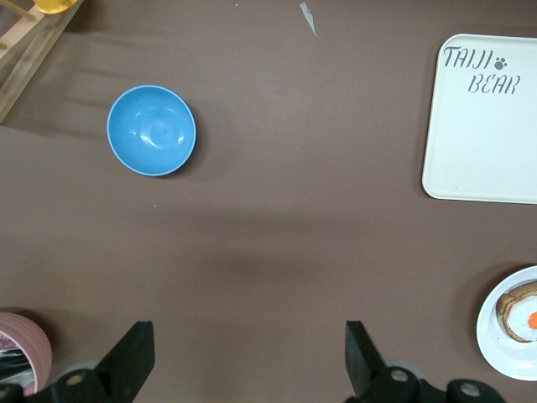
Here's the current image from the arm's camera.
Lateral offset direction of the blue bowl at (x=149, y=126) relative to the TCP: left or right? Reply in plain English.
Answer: For the blue bowl, it's left.
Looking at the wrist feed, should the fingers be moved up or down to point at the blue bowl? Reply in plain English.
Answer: Camera frame says up.
